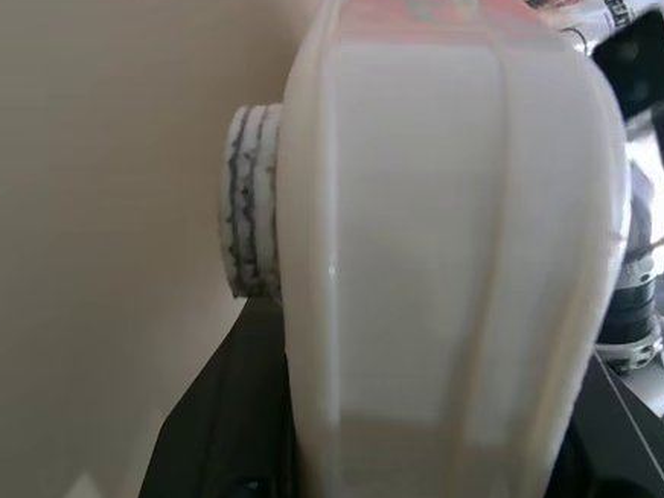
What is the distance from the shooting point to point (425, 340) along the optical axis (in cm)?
5.4

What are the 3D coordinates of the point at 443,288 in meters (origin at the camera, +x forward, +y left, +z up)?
(0.053, -0.010, -0.004)

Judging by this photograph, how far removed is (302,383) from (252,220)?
0.017 meters

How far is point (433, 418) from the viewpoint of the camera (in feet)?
0.181

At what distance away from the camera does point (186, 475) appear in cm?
5.7

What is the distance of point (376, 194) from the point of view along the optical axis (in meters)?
0.052

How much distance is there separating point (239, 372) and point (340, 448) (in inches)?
0.61

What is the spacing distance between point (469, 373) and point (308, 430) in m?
0.016

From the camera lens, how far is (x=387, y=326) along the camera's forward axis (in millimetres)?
54

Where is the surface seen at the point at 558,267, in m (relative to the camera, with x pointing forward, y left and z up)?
(0.053, -0.020, -0.002)

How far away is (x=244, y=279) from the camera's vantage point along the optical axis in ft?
0.203

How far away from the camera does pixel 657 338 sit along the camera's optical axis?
1.247 ft

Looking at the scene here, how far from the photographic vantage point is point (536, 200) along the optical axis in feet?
0.172
